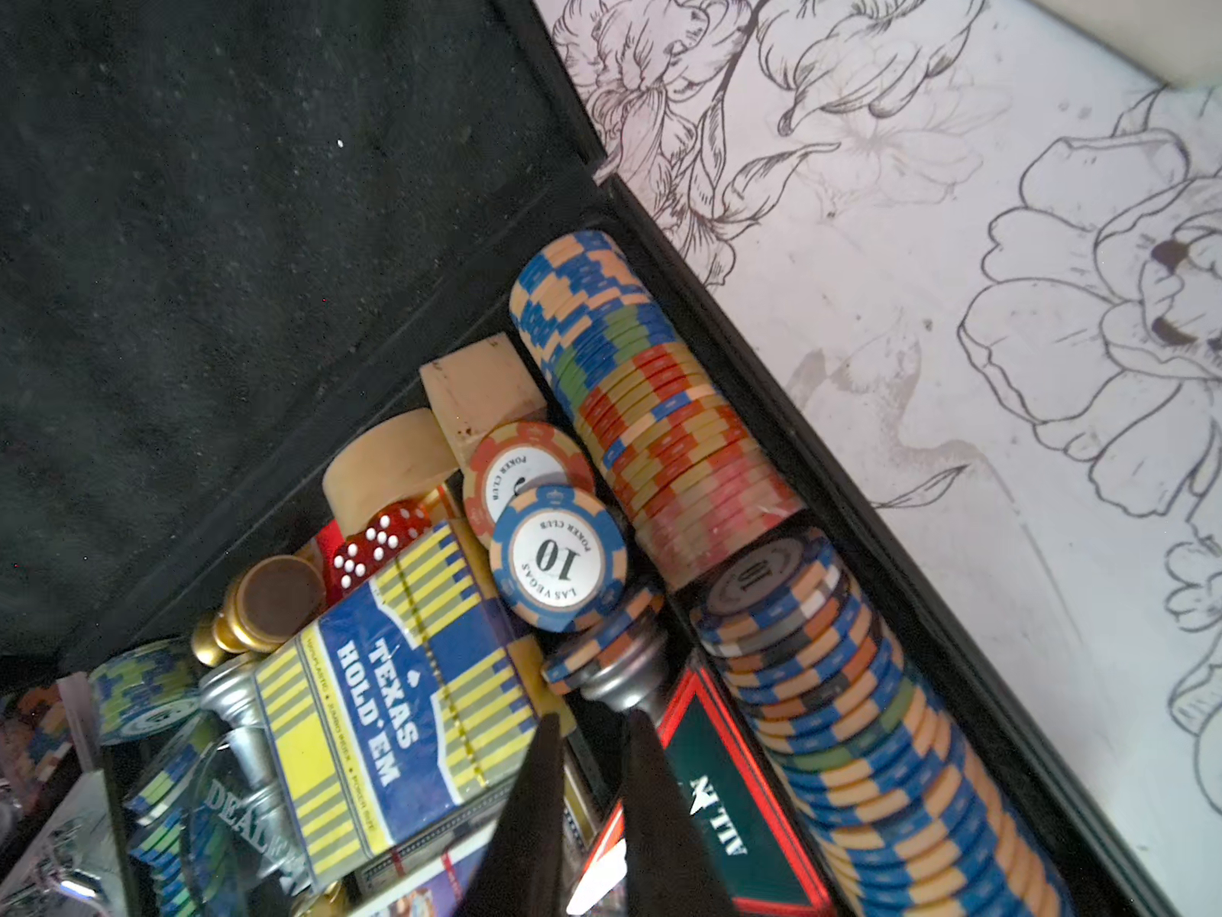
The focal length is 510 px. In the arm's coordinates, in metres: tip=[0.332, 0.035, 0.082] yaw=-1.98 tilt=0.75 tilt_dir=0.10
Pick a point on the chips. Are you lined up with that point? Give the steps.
Chips: at (704, 413)
Where the gripper would land if lowered straight down: (651, 694)
Gap right in the picture ≈ 0.016 m
Gap up in the picture ≈ 0.064 m
Picture right, in the arm's axes = (cos(yaw), sin(yaw)) = (cos(-1.98), sin(-1.98)) = (-0.398, -0.917)
Picture up, in the arm's axes = (-sin(yaw), cos(yaw)) = (0.917, -0.398)
Move = gap right × picture right + gap up × picture up = 0.016 × (-0.398, -0.917) + 0.064 × (0.917, -0.398) = (0.052, -0.040) m
Goal = tip + move = (0.332, 0.035) + (0.052, -0.040) = (0.384, -0.005) m
Distance to move = √(0.052² + (-0.040)²) = 0.066 m
Lined up (within 0.02 m)? 0.066 ≥ 0.02, so no
